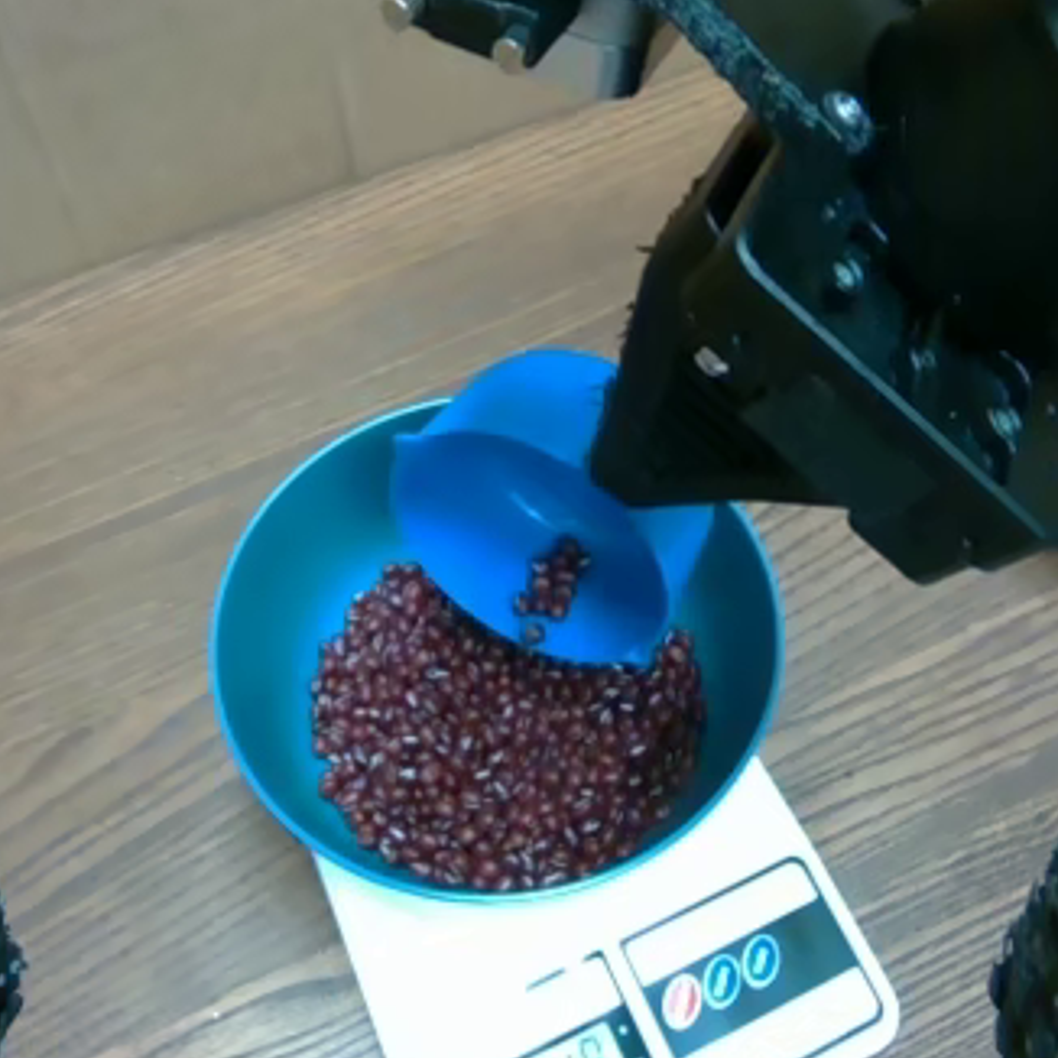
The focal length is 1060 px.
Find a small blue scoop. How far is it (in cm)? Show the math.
Pixel: (494, 491)
Opposite edges: (463, 390), (648, 653)
Apparent span = sqrt((648 - 463)**2 + (653 - 390)**2) = 322 px
Physical span ~ 9.0 cm
Depth = focal length * physical span / apparent span = 1060 * 9.0 / 322 = 29.6 cm
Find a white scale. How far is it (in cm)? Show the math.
Pixel: (637, 1007)
Opposite edges: (376, 1030), (854, 922)
Apparent span = sqrt((854 - 376)**2 + (1030 - 922)**2) = 490 px
Physical span ~ 15.7 cm
Depth = focal length * physical span / apparent span = 1060 * 15.7 / 490 = 34.0 cm
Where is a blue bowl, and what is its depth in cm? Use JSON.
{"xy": [319, 546], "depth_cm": 35.8}
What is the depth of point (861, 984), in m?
0.335
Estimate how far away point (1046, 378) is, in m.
0.157
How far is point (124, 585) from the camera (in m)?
0.441
